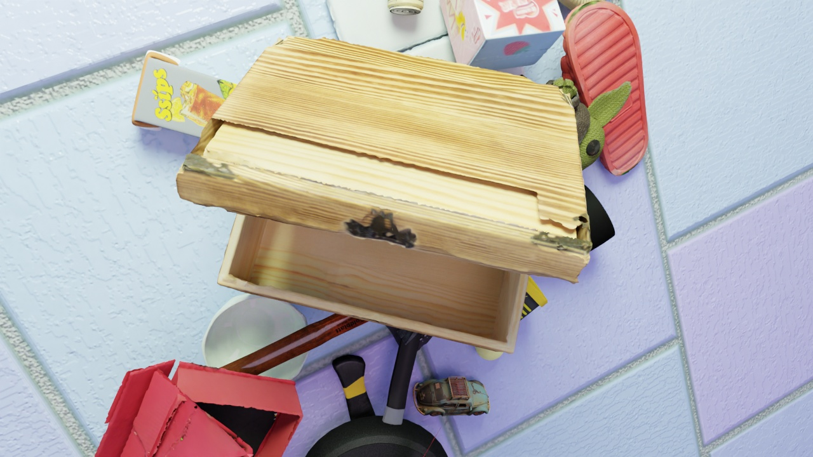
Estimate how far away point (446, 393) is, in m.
0.749
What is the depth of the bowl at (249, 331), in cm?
66.2
